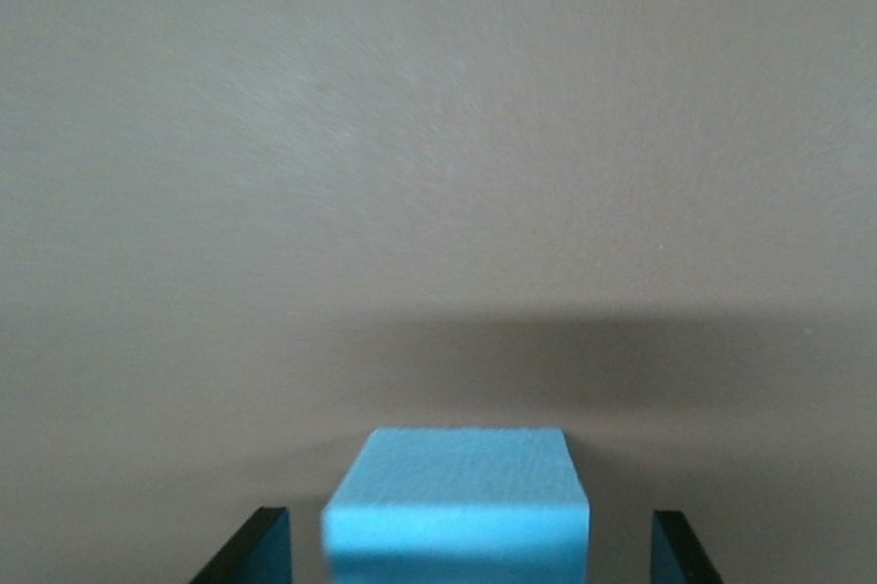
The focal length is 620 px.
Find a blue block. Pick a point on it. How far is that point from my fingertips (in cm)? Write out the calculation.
Where the fingertips would meet: pixel (473, 522), depth ~ 16.4 cm
Blue block: pixel (455, 527), depth ~ 13.8 cm
Forward = object depth - fingertip depth = 13.8 - 16.4 = -2.6 cm
Right of the fingertips ~ -0.2 cm
Down from the fingertips ~ -0.9 cm
Distance = sqrt(forward**2 + right**2 + down**2) = sqrt((-2.6)**2 + (-0.2)**2 + (-0.9)**2) = 2.8 cm
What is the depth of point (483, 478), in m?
0.156
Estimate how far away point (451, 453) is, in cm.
17.3
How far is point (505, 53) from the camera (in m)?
0.184
